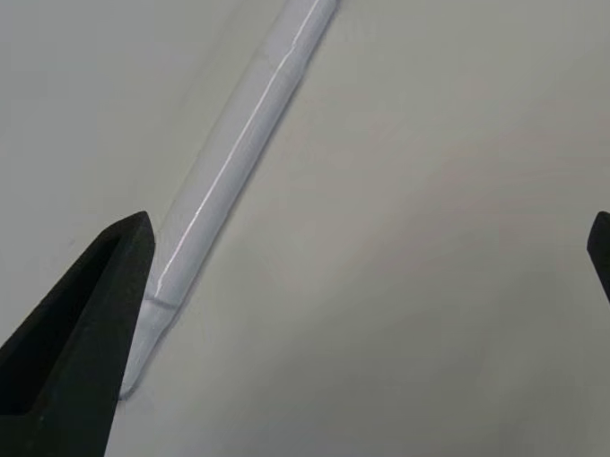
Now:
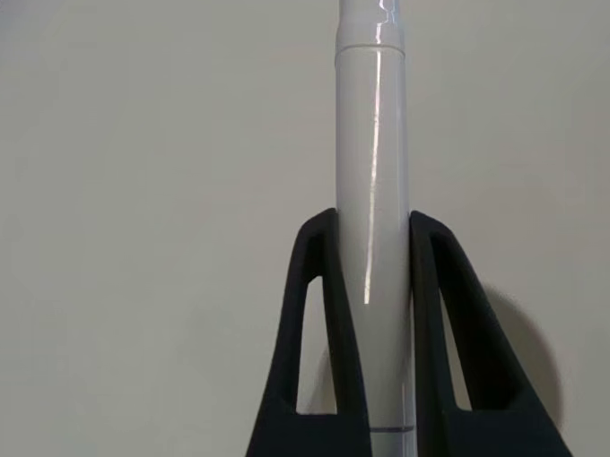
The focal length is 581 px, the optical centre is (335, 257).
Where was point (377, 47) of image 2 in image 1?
moved
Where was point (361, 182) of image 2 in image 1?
moved
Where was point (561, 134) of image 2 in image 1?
out of view
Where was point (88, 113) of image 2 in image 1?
out of view
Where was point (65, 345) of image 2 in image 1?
out of view
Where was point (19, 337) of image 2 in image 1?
out of view
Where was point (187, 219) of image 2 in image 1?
out of view
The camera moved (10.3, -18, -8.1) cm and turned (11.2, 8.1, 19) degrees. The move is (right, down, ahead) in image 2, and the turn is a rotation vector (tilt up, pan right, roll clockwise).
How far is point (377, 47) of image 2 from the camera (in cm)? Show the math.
Same point in image 1: it moved, so can't triangulate
Depth by eye ≈ 12.9 cm
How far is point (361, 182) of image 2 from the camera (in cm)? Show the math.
Same point in image 1: it moved, so can't triangulate
Depth by eye ≈ 12.3 cm
